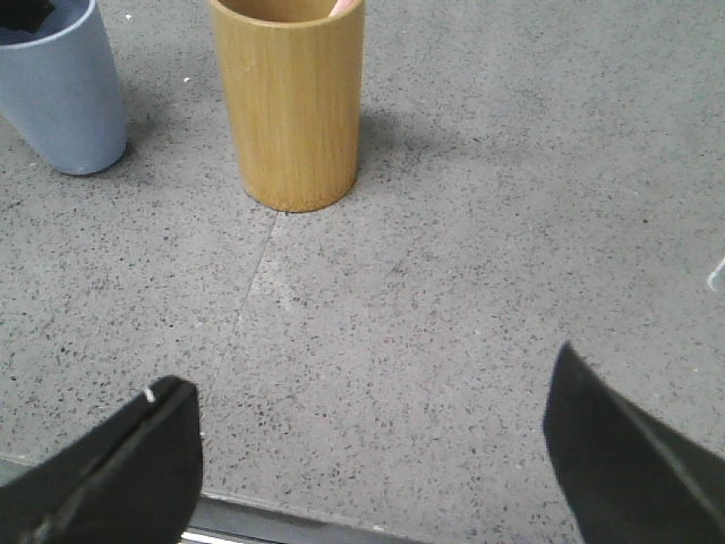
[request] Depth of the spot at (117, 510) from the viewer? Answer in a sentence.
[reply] From the look of it, the spot at (117, 510) is 8.2 cm from the camera.
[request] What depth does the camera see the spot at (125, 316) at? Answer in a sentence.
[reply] In this image, the depth of the spot at (125, 316) is roughly 31.6 cm.
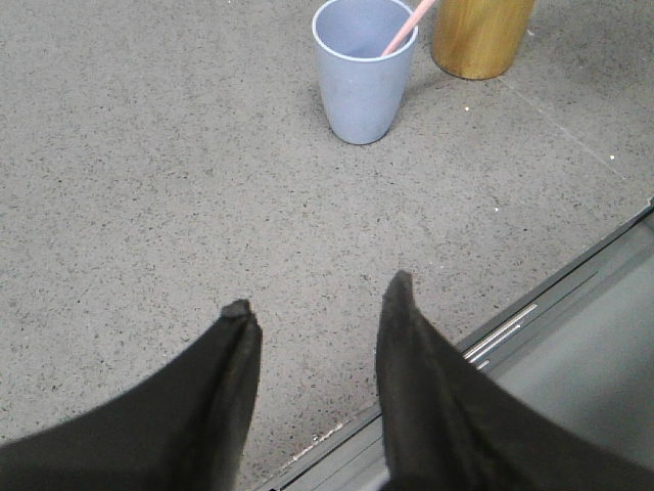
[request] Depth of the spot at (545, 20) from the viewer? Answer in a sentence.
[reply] From the look of it, the spot at (545, 20) is 53.1 cm from the camera.
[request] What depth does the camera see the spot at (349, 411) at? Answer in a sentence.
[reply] In this image, the depth of the spot at (349, 411) is roughly 32.8 cm.
